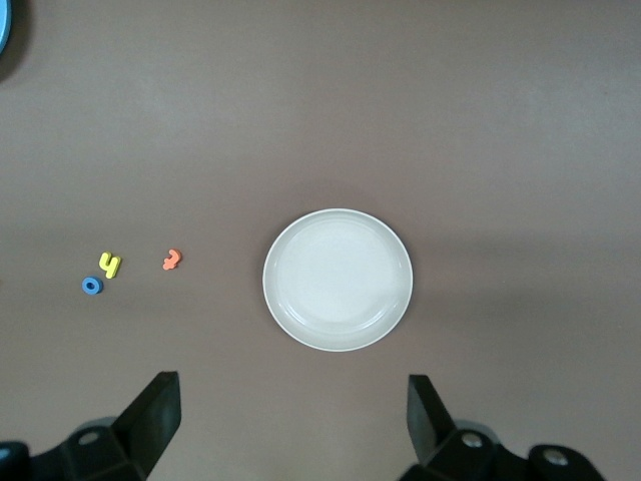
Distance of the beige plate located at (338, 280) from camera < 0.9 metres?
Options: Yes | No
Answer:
Yes
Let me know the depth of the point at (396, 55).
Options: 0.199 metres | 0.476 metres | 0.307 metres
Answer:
0.476 metres
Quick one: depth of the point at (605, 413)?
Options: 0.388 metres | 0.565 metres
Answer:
0.565 metres
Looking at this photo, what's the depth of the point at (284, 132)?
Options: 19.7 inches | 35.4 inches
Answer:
19.7 inches
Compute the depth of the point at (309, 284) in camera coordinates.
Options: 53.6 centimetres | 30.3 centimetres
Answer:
53.6 centimetres
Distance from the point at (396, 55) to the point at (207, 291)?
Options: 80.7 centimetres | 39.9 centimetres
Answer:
39.9 centimetres
